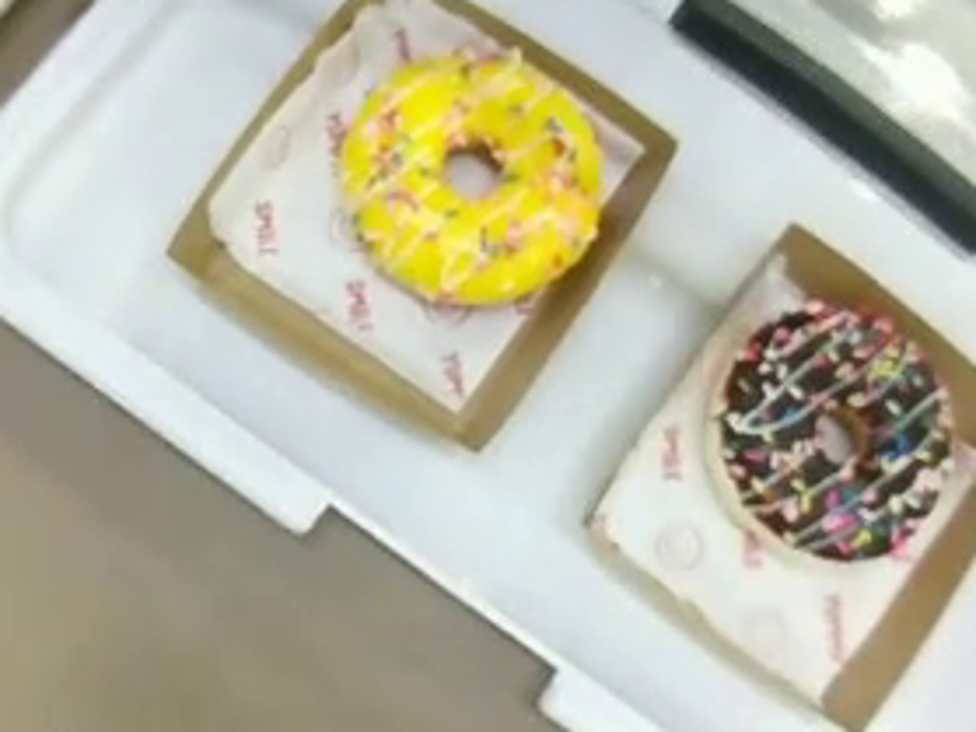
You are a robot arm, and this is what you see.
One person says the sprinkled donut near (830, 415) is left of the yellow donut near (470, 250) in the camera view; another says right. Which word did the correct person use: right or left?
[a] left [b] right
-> [b] right
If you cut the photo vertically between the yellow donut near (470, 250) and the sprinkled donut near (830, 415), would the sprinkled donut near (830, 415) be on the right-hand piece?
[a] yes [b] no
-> [a] yes
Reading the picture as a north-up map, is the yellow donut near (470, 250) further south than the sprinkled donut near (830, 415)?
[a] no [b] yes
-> [a] no
